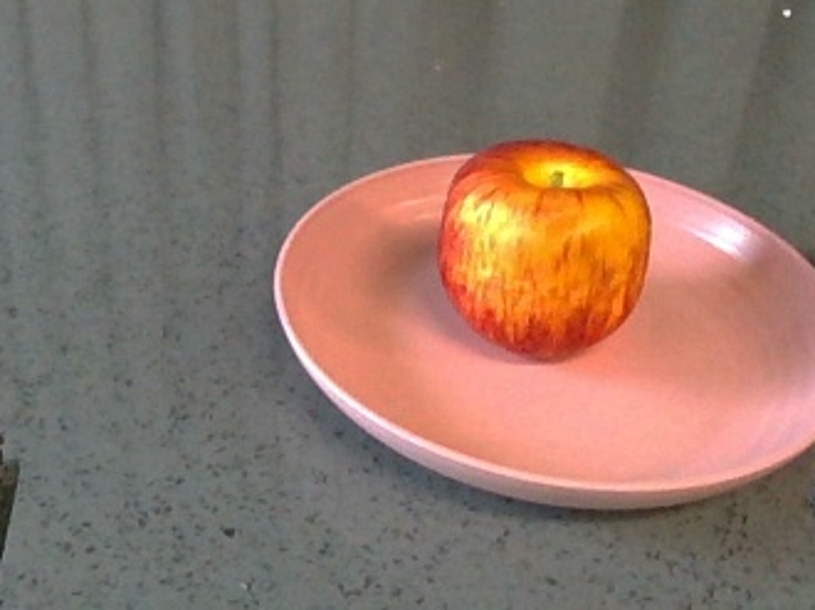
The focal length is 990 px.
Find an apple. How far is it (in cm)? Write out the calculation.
Location: (549, 245)
Opposite edges: (526, 354), (561, 144)
Apparent span = √((561 − 526)² + (354 − 144)²) = 213 px
Physical span ≈ 7.3 cm
Depth = focal length × physical span / apparent span = 990 × 7.3 / 213 = 33.9 cm
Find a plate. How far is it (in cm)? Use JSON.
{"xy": [680, 416], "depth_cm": 31.7}
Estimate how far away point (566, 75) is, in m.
0.58
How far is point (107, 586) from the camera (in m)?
0.26
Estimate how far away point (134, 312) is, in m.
0.37
